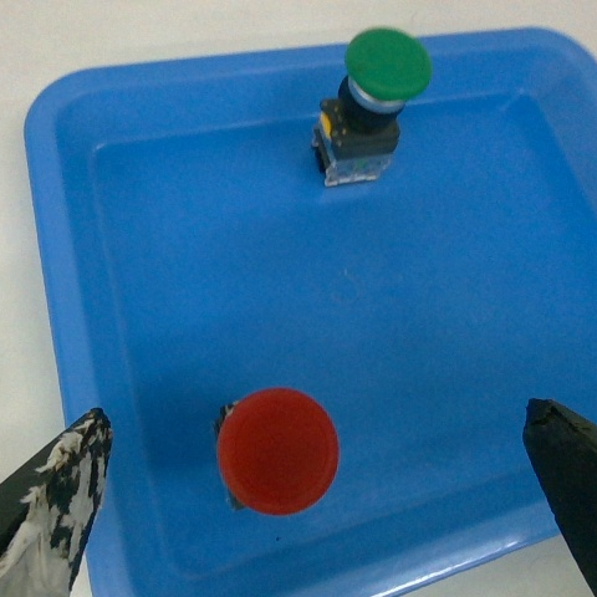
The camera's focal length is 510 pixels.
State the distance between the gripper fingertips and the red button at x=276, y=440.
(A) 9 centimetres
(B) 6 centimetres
B
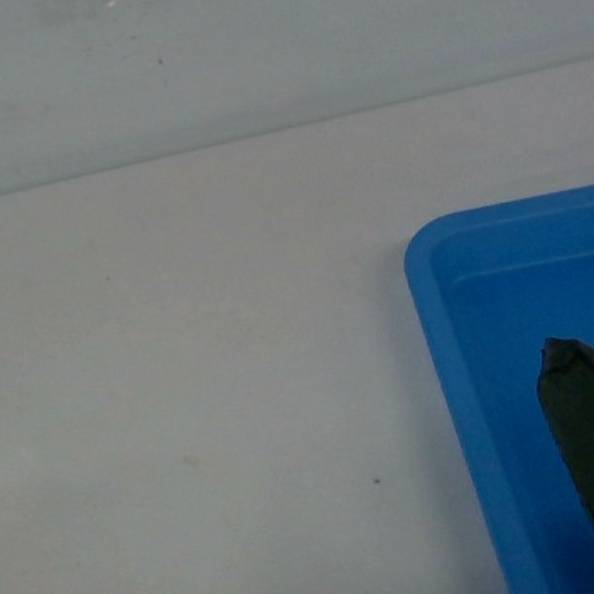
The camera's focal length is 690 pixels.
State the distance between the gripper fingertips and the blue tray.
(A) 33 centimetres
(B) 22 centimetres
A
